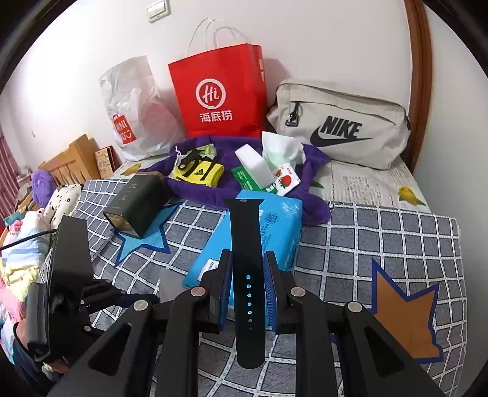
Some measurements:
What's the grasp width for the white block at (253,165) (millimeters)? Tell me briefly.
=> The white block at (253,165) has a width of 34 mm.
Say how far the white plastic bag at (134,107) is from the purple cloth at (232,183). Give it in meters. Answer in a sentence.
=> The vector from the white plastic bag at (134,107) to the purple cloth at (232,183) has a length of 0.358 m.
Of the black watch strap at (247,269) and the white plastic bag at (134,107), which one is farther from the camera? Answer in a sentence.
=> Comparing how far the white plastic bag at (134,107) and the black watch strap at (247,269) are from the camera, the farther is the white plastic bag.
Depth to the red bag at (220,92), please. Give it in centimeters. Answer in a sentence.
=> From the lens, the red bag at (220,92) is about 39.6 cm away.
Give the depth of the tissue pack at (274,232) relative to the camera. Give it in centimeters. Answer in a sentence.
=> The range from the camera to the tissue pack at (274,232) is 19.9 cm.
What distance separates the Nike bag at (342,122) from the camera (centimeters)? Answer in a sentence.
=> The distance from the camera to the Nike bag at (342,122) is 34.0 cm.
